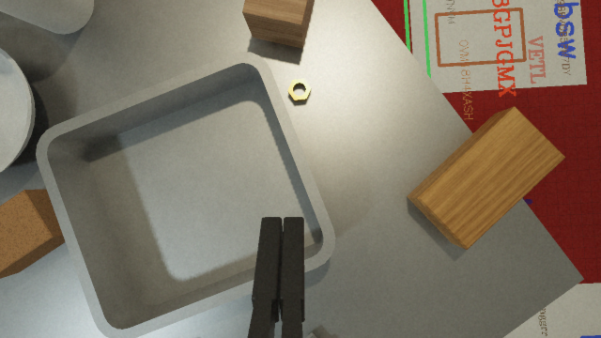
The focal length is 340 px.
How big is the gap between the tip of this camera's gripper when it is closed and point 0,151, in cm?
26.5

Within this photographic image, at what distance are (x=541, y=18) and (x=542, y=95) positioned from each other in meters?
0.061

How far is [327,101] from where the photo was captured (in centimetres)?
27.0

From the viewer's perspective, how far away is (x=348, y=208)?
26.7 centimetres

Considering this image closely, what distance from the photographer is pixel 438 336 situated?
261 mm

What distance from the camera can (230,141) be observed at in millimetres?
269

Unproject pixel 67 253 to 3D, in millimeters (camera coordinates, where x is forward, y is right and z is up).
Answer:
(274, -189, -69)

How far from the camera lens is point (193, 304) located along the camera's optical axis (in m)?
0.223

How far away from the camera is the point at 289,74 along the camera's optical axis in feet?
0.892

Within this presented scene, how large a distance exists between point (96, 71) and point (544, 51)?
0.360 metres

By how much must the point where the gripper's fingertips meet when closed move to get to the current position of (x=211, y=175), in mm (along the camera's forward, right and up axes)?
(109, -63, 24)

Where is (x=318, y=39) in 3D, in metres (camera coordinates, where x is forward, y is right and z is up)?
(0.272, 0.014, 0.104)

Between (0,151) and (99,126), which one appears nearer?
(99,126)

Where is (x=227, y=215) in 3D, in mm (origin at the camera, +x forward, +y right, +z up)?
(267, -58, -37)

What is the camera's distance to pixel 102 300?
22.9 cm

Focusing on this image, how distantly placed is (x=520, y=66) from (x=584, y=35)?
0.055 metres

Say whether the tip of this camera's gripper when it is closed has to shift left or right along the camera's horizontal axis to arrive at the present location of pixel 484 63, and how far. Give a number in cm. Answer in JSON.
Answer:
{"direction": "right", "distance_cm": 15.4}

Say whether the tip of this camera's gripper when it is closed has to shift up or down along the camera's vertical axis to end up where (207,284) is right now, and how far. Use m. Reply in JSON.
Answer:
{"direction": "down", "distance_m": 0.062}

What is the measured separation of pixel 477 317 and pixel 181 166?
0.260m

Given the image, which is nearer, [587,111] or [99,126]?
[99,126]

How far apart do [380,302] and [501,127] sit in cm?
15.7

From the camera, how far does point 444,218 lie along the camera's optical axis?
23.6 centimetres

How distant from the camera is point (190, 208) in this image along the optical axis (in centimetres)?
26.8

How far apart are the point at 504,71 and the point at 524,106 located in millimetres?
32
